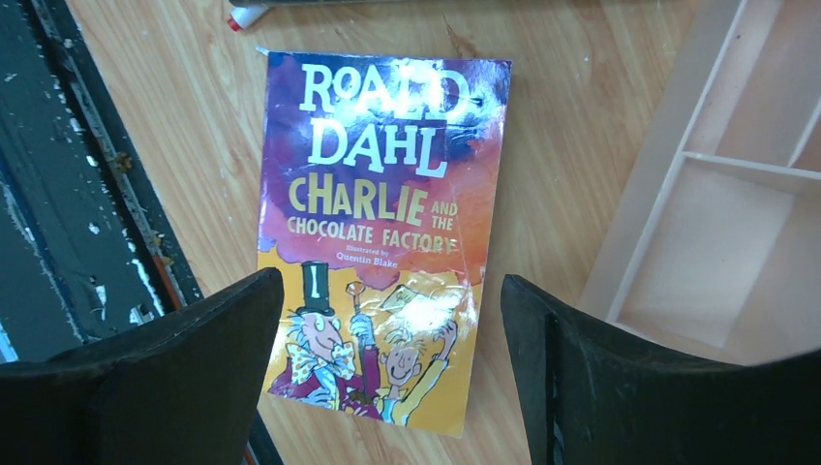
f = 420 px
<question>Not the pixel distance, the real one: how far is the pink file rack located at [717, 203] from the Roald Dahl paperback located at [378, 223]? Round it.</question>
<answer>about 0.16 m</answer>
<question>I'd like the real length of the Roald Dahl paperback located at [378, 223], please. Round it.</question>
<answer>about 0.19 m</answer>
<question>How wide must the gripper open to fit around the Roald Dahl paperback located at [378, 223]? Round it.</question>
<answer>about 0.13 m</answer>
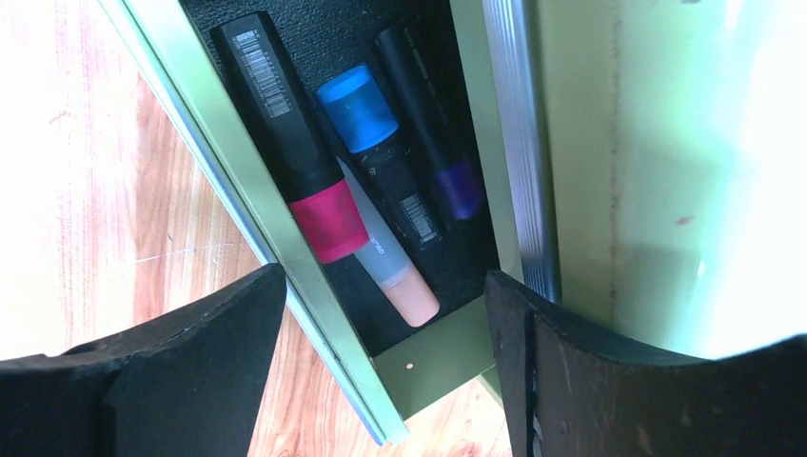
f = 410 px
<question>Not the pixel distance, the real one: how far is the purple-ended marker located at [432, 133] from the pink cap located at [289, 143]? Round it.</question>
<answer>about 0.07 m</answer>
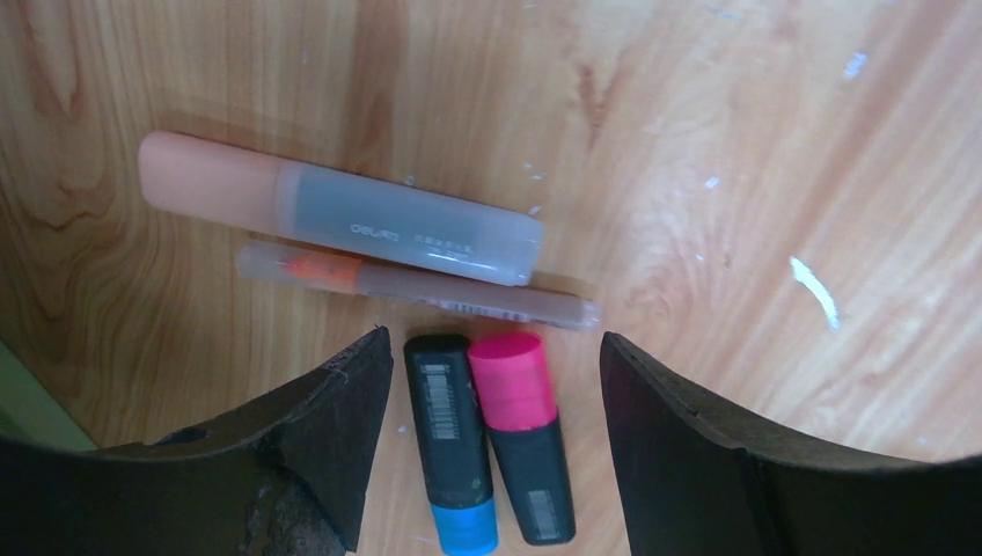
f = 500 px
<question>Not the pixel distance, the real one: how far is the peach cap located at [214, 181] from the pink cap located at [513, 380]? Round it.</question>
<answer>about 0.11 m</answer>
